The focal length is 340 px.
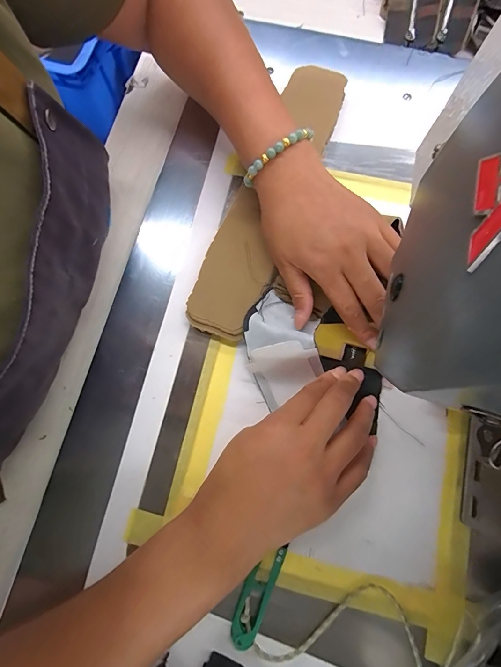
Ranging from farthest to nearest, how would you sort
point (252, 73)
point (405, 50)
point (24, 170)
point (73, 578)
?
point (405, 50)
point (73, 578)
point (252, 73)
point (24, 170)

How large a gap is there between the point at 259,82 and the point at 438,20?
251mm

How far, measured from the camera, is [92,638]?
193 millimetres

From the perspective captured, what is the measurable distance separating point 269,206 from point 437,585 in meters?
0.316

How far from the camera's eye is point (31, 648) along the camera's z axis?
20.0cm

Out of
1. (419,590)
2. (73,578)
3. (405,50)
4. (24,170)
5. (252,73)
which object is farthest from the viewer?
(405,50)

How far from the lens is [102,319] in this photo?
1.057 feet

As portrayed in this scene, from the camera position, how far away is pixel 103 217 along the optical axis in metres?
0.269

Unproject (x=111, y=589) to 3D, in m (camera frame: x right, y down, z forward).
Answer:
(-0.085, 0.156, 0.208)

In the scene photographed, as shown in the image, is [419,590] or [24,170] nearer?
[24,170]

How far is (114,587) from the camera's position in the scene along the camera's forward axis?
0.208 m

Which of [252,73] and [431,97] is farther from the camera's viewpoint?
[431,97]

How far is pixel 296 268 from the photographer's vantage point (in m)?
0.280

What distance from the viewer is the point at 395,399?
28.5cm

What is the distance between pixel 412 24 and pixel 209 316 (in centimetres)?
39.6

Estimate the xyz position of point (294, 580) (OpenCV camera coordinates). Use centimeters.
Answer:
(3.3, 18.5, 25.5)

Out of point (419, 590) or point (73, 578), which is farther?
point (73, 578)

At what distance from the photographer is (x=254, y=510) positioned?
21.5 cm

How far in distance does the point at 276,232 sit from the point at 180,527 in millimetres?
226

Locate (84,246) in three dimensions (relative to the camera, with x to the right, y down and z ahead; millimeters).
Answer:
(-122, -64, 251)

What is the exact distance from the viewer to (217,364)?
29.5 cm

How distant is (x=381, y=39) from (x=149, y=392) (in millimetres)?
450

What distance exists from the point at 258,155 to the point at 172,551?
28.7 centimetres
